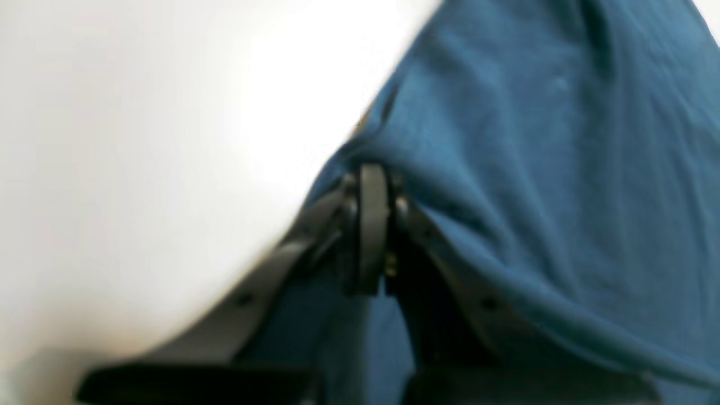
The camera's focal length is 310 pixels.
Relative to the camera, the point at (115, 28) sits at a depth of 4 in.
Of the point at (693, 28) and the point at (294, 186), the lower depth value goes to the point at (294, 186).
The point at (177, 287) is at a depth of 4 in.
The point at (180, 99) is at a depth of 4 in.
The straight-line distance between the point at (180, 99) and the point at (20, 383) is 4 in.
From the viewpoint of this photo, the point at (20, 383) is 3 in away.
The point at (239, 98) has a depth from the camera of 4 in.
